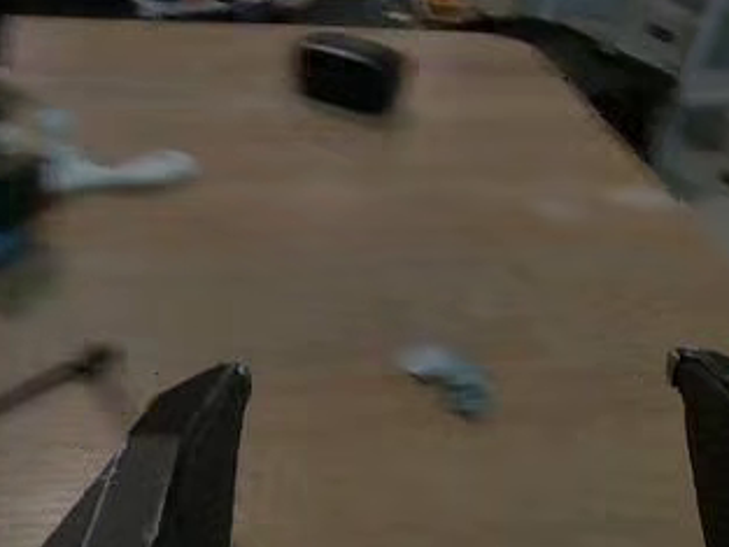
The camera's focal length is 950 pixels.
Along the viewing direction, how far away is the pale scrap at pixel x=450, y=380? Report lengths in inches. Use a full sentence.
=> The pale scrap at pixel x=450, y=380 has a depth from the camera of 12.0 in.
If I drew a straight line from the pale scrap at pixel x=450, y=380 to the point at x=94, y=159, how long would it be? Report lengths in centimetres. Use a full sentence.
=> The vector from the pale scrap at pixel x=450, y=380 to the point at x=94, y=159 has a length of 19.2 cm.
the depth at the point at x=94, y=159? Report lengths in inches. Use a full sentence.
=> Along the camera's viewing axis, the point at x=94, y=159 is 16.0 in out.
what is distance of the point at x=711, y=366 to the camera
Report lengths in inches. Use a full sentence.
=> Along the camera's viewing axis, the point at x=711, y=366 is 3.9 in out.
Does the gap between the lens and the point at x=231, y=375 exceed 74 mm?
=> Yep
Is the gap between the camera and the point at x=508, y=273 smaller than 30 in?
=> Yep
